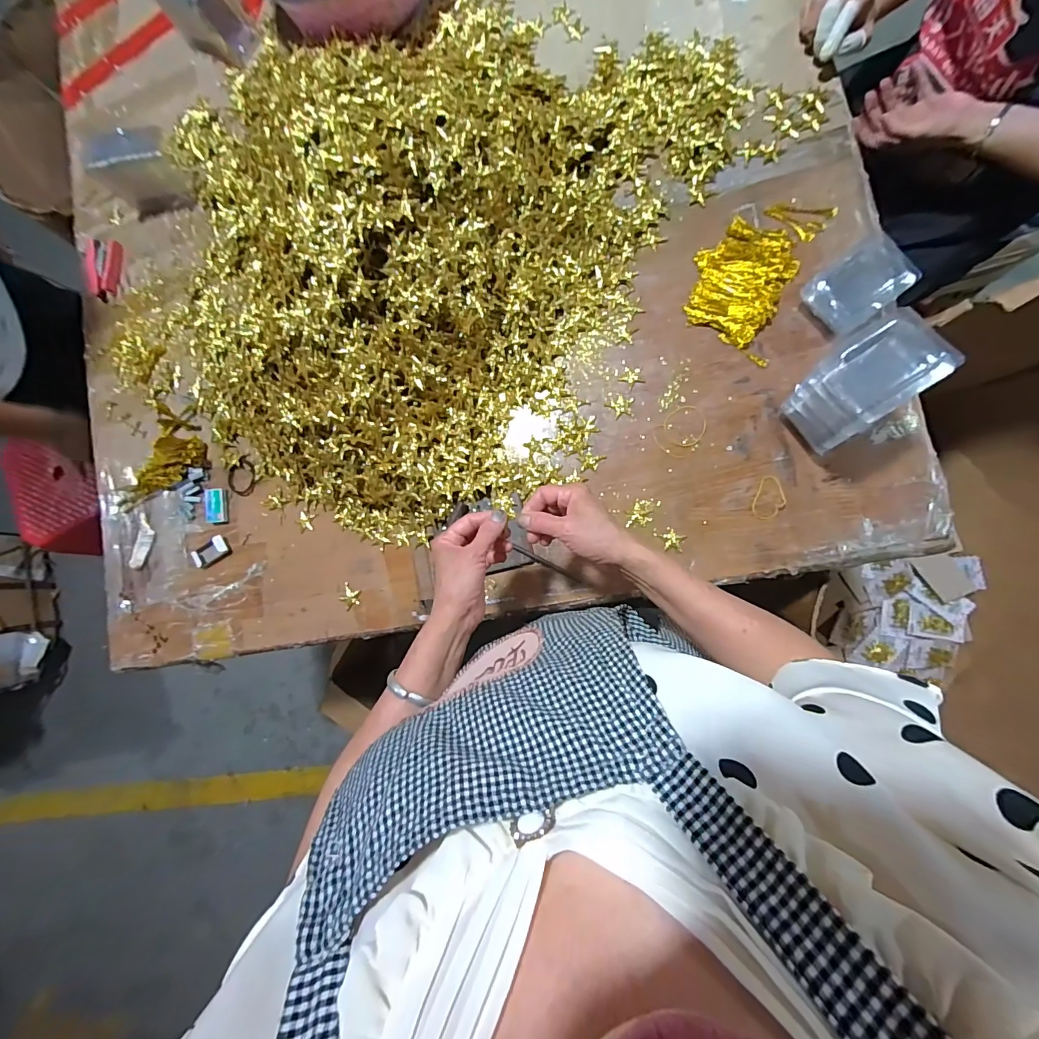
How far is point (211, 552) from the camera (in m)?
0.669
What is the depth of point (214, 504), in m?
0.674
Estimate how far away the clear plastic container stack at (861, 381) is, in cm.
49.4
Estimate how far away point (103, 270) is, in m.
0.718
